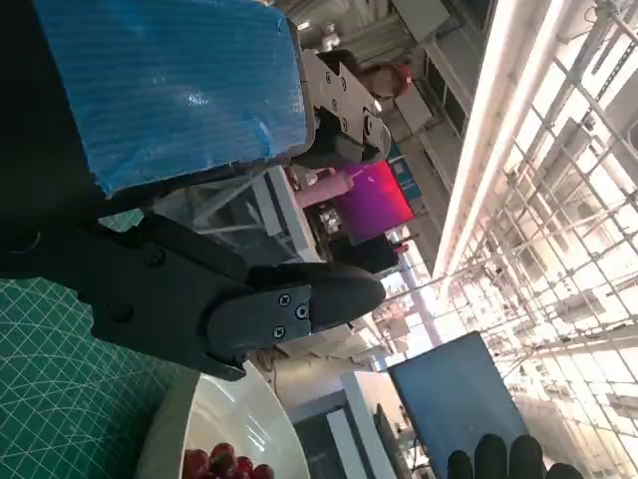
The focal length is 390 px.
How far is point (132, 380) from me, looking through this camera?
0.316 meters.

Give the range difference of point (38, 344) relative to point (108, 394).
-0.040 meters.

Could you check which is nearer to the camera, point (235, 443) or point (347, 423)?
Point (235, 443).

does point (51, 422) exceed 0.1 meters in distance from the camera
Yes.

